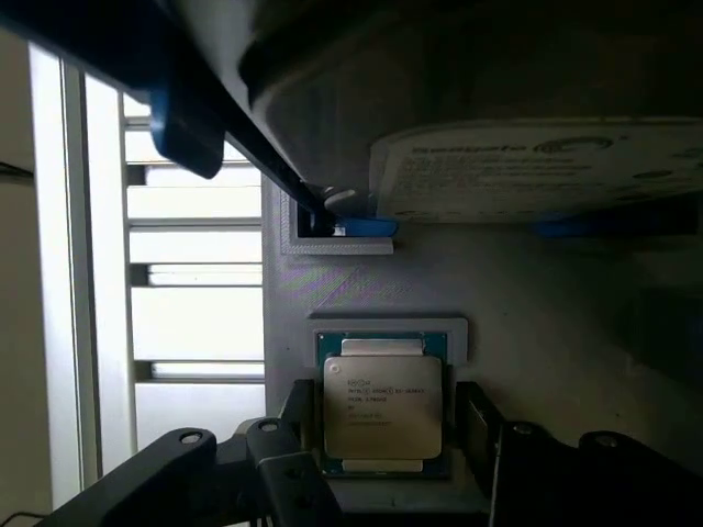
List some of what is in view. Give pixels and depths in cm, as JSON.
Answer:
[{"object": "cpu", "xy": [382, 389], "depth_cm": 14.7}]

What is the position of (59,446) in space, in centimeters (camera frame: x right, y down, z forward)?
(-11.7, 7.1, 17.1)

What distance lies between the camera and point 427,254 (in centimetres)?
16.0

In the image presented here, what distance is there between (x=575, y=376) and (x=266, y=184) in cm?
13.6

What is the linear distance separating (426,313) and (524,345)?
0.038 meters

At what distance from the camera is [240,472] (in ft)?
0.318

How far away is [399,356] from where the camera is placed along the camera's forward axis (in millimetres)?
147

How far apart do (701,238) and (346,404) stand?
142 mm

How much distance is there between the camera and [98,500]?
0.074m

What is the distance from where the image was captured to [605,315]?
0.521ft

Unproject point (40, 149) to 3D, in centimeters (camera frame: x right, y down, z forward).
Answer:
(-11.9, -4.6, 16.4)

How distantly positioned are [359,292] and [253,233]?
47mm

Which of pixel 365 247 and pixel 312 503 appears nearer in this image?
pixel 312 503

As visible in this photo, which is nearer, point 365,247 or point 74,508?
point 74,508

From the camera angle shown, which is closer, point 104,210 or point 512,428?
point 512,428

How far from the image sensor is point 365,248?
12.2 cm

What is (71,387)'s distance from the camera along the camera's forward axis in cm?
17.0

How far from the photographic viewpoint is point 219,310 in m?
0.170
